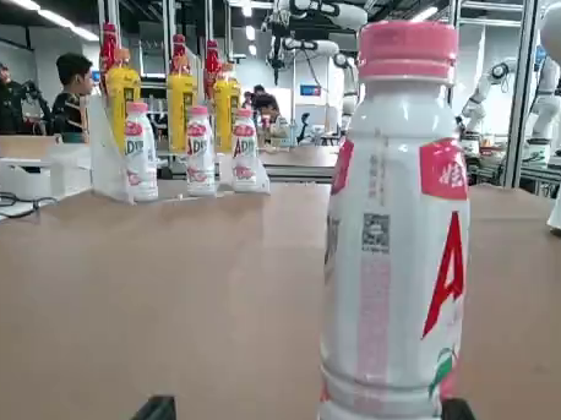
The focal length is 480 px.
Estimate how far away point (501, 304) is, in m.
0.469
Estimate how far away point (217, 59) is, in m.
1.213
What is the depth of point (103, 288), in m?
0.480
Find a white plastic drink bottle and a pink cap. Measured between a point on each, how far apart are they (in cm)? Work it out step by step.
White plastic drink bottle: at (398, 219), depth: about 18.4 cm
Pink cap: at (396, 48), depth: about 17.6 cm
Gap across the image: about 6.3 cm
Depth gap = 18.4 - 17.6 = 0.8 cm
Distance = sqrt(gap across the image^2 + depth gap^2) = sqrt(6.3^2 + 0.8^2) = 6.4 cm
